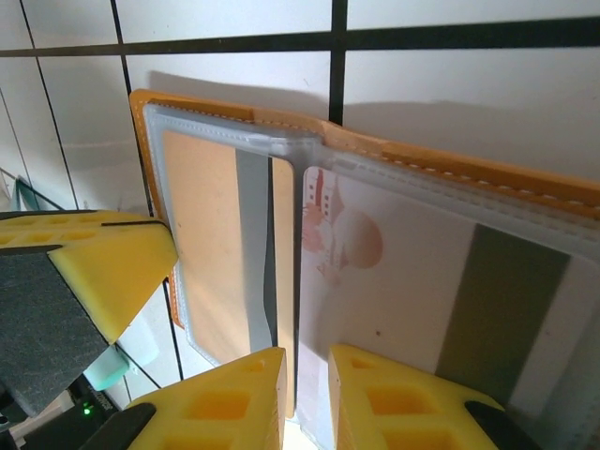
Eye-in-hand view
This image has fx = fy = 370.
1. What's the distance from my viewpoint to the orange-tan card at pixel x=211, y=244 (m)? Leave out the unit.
0.117
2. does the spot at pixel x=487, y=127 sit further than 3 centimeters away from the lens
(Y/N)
Y
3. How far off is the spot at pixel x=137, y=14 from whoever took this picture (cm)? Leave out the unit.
12.4
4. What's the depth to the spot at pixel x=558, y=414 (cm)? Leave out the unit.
6.1
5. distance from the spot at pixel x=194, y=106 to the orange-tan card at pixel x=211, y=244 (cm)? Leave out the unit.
4.4
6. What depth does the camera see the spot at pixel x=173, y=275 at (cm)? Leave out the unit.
16.9
